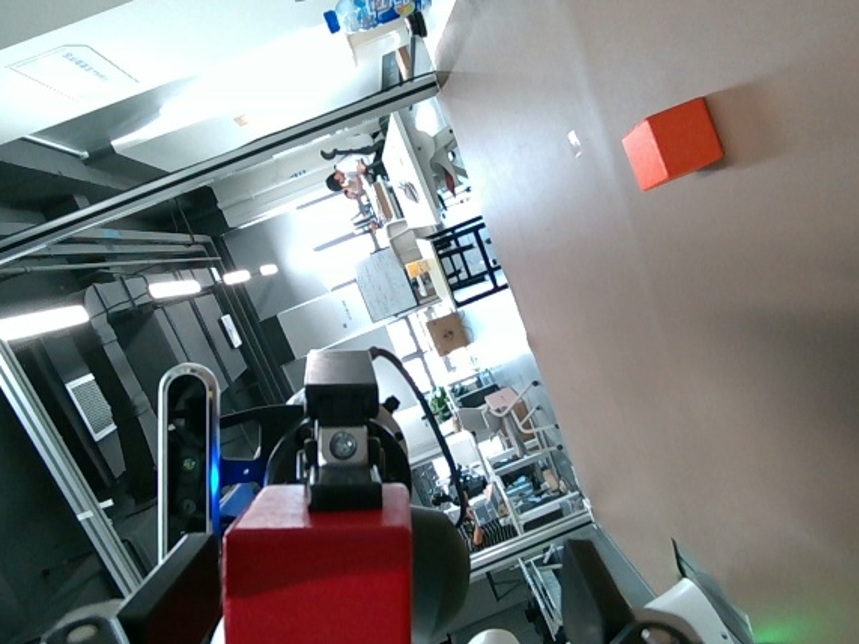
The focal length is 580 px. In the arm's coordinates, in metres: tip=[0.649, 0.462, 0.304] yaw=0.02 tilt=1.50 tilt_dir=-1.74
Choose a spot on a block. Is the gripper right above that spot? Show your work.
Block: at (316, 608)
Spot straight below the gripper: (395, 551)
Gap right in the picture: about 0.007 m (measured in the arm's xy plane; from this camera angle, the point appears left of the landing spot)
Gap up in the picture: about -0.003 m
Picture right, in the arm's axes = (cos(yaw), sin(yaw)) = (cos(0.02), sin(0.02)) = (1.000, 0.020)
Picture up, in the arm's axes = (-sin(yaw), cos(yaw)) = (-0.020, 1.000)
Move = gap right * picture right + gap up * picture up = 0.007 * (1.000, 0.020) + (-0.003) * (-0.020, 1.000) = (0.007, -0.003) m
New position = tip + move = (0.649, 0.462) + (0.007, -0.003) = (0.656, 0.459) m
Distance to move = sqrt(0.007^2 + (-0.003)^2) = 0.008 m
Lined up (within 0.02 m)? 0.008 < 0.02, so yes
